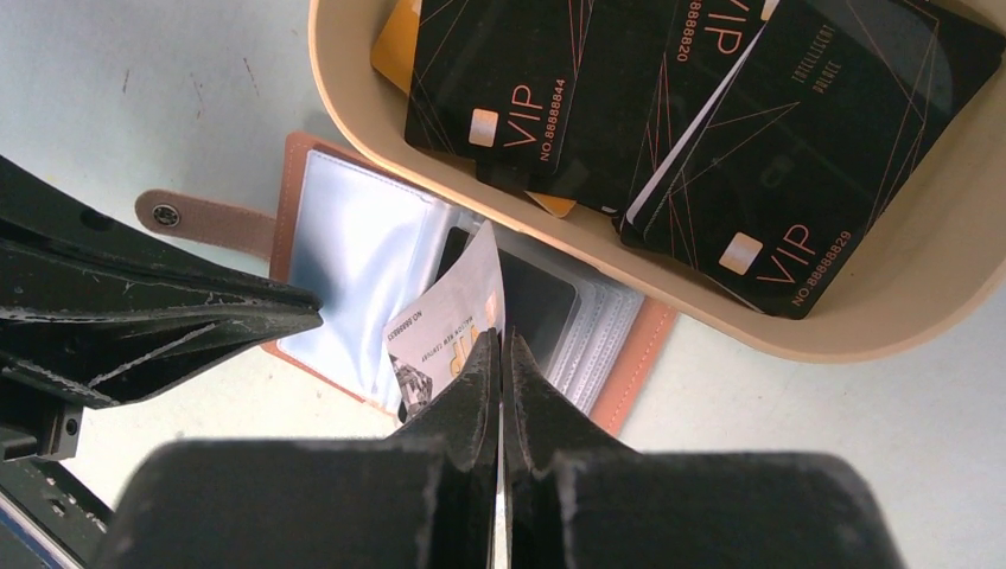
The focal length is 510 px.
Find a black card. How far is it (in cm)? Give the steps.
Location: (497, 46)
Endpoints: (414, 66), (574, 89)
Span in pixels = sqrt((574 - 414)^2 + (89 - 66)^2) = 162 px
Actual span: about 5.3 cm
Depth = focal length * actual span / span in pixels = 510 * 5.3 / 162 = 16.7 cm
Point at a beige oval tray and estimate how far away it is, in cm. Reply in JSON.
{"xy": [923, 272], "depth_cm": 13.4}
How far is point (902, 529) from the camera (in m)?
0.177
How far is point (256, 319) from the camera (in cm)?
19.4
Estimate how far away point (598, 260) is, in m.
0.145
